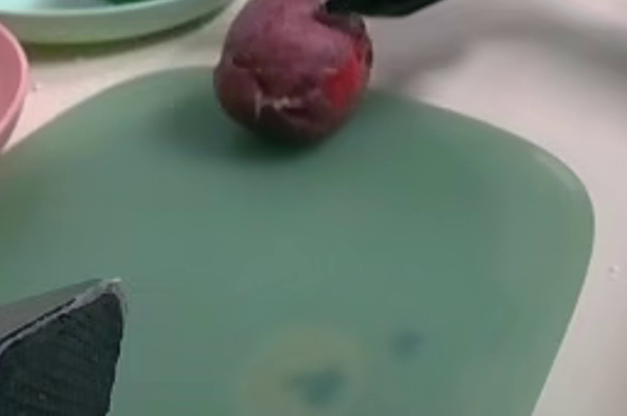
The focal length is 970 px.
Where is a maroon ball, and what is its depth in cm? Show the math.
Position in the image: (290, 77)
Opposite edges: (228, 32), (359, 97)
Size in pixels = sqrt((359 - 228)**2 + (97 - 32)**2) = 146 px
Actual size ~ 5.2 cm
Depth = focal length * actual size / size in pixels = 970 * 5.2 / 146 = 34.5 cm
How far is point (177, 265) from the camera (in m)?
0.308
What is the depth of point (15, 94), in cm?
34.5
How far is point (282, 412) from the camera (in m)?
0.263
